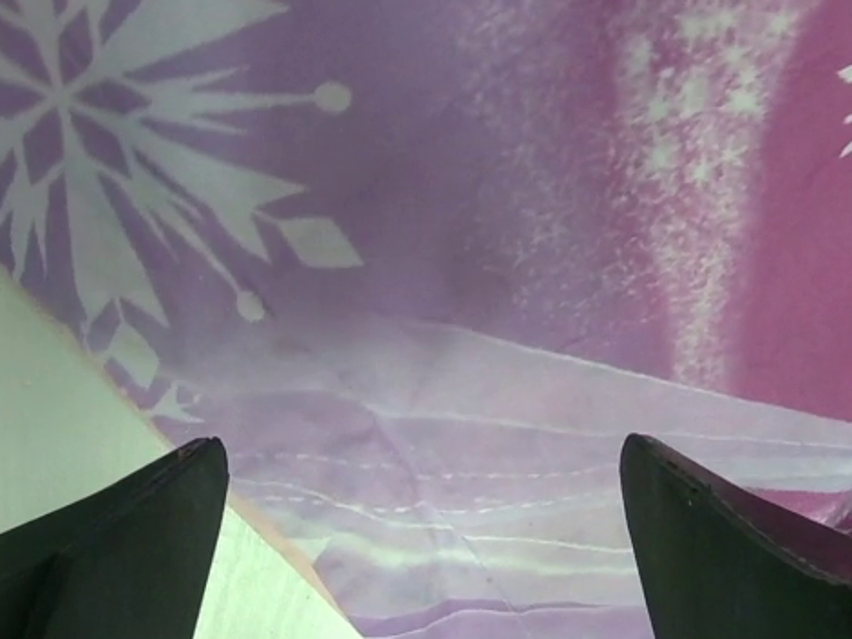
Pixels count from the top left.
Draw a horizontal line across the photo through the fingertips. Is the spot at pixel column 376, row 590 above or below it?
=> The spot at pixel column 376, row 590 appears below the fingertips in the photo.
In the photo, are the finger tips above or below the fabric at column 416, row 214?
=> The finger tips appear below the fabric at column 416, row 214 in the photo.
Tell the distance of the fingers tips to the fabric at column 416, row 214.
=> About 55 mm from the fabric at column 416, row 214.
